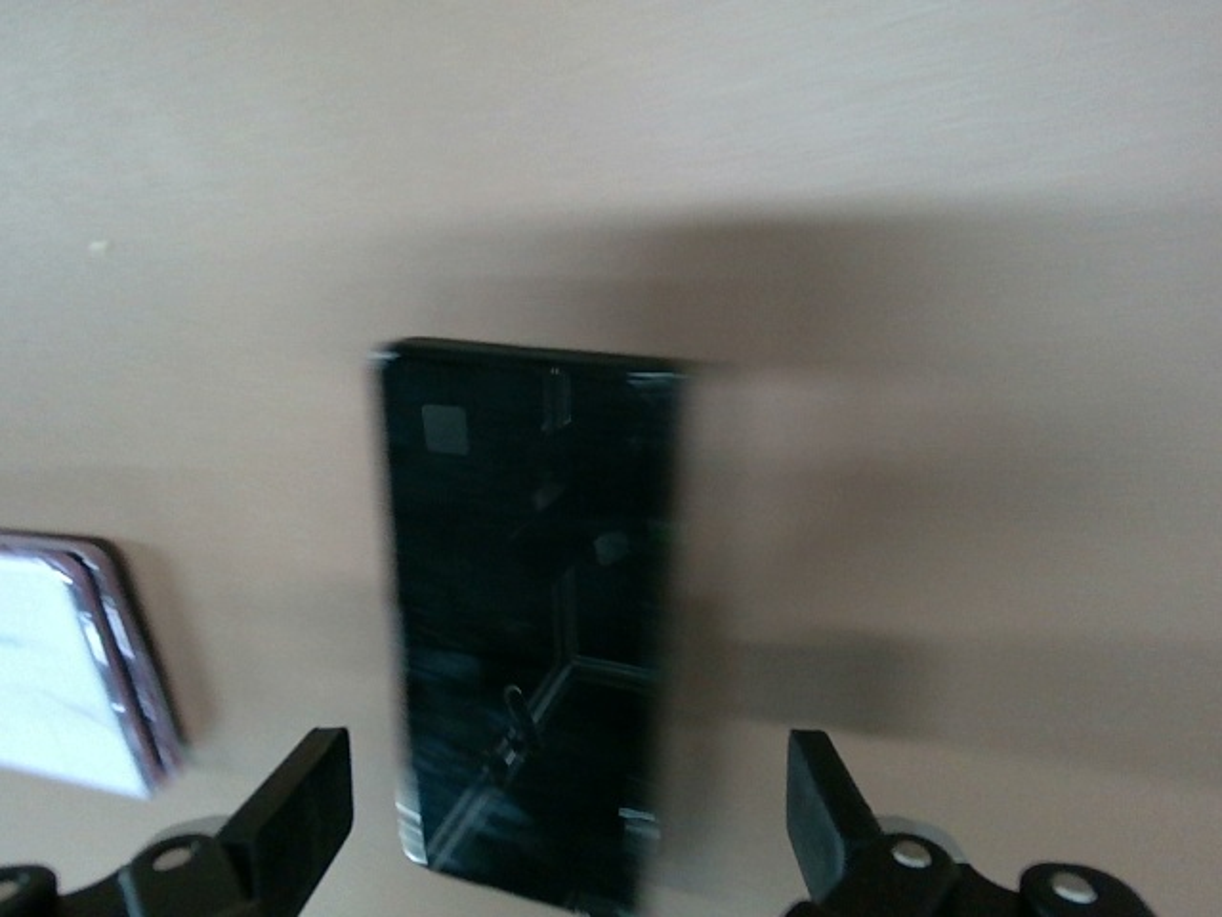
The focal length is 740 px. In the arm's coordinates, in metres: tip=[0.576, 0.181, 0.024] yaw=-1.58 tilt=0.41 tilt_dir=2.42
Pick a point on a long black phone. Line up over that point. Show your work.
Long black phone: at (531, 619)
Spot straight below the gripper: (584, 716)
Gap right in the image ≈ -0.011 m
Gap up in the image ≈ 0.026 m
Image right, in the arm's axes = (cos(yaw), sin(yaw)) = (cos(-1.58), sin(-1.58)) = (-0.009, -1.000)
Image up, in the arm's axes = (-sin(yaw), cos(yaw)) = (1.000, -0.009)
Move = gap right · image right + gap up · image up = -0.011 · (-0.009, -1.000) + 0.026 · (1.000, -0.009) = (0.026, 0.011) m
Target = tip + move = (0.576, 0.181) + (0.026, 0.011) = (0.602, 0.192) m
Length of the move = √(0.026² + 0.011²) = 0.028 m
Lined up to begin with (within 0.02 m)? 0.028 ≥ 0.02, so no
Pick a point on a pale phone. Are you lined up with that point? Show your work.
Pale phone: at (67, 669)
Spot straight below the gripper: (584, 716)
Gap right in the image ≈ -0.170 m
Gap up in the image ≈ -0.022 m (measured parallel to the ground, though from here the point appears above the landing spot)
Image right, in the arm's axes = (cos(yaw), sin(yaw)) = (cos(-1.58), sin(-1.58)) = (-0.009, -1.000)
Image up, in the arm's axes = (-sin(yaw), cos(yaw)) = (1.000, -0.009)
Move = gap right · image right + gap up · image up = -0.170 · (-0.009, -1.000) + (-0.022) · (1.000, -0.009) = (-0.020, 0.170) m
Target = tip + move = (0.576, 0.181) + (-0.020, 0.170) = (0.556, 0.351) m
Length of the move = √((-0.020)² + 0.170²) = 0.171 m
Lined up (within 0.02 m)? 0.171 ≥ 0.02, so no
